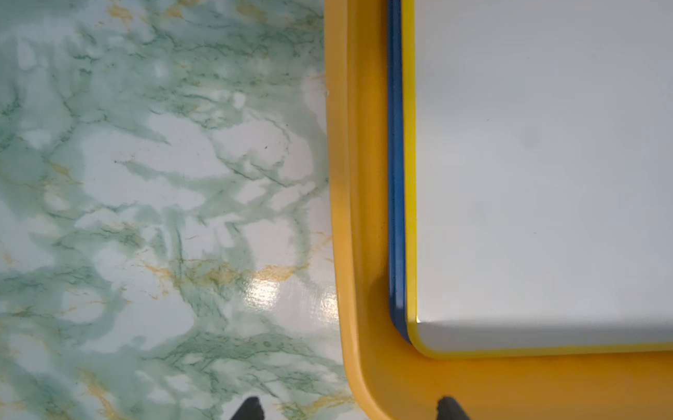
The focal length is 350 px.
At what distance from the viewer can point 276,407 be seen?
25.0 cm

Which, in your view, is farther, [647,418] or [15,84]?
[15,84]

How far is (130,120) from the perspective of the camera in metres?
0.204

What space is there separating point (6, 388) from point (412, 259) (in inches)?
12.19

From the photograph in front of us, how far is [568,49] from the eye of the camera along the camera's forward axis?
0.163 meters

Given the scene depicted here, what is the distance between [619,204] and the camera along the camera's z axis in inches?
7.03

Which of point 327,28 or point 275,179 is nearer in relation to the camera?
point 327,28

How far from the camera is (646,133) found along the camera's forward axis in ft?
0.556

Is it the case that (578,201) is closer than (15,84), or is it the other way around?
(578,201)

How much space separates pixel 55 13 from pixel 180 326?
18.4cm

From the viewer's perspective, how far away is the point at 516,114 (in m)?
0.170

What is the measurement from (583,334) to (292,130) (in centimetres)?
20.1

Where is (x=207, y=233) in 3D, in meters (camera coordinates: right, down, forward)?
(-0.080, 0.014, 0.219)

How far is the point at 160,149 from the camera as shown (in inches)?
8.17

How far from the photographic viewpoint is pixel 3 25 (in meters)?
0.196

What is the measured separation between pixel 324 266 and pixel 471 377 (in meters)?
0.103

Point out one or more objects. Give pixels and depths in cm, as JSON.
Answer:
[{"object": "blue-edged board", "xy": [396, 143], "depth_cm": 17.9}, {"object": "yellow-edged whiteboard", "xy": [609, 143], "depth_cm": 17.1}]

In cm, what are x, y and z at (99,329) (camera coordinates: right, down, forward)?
(-16.3, 7.7, 24.1)
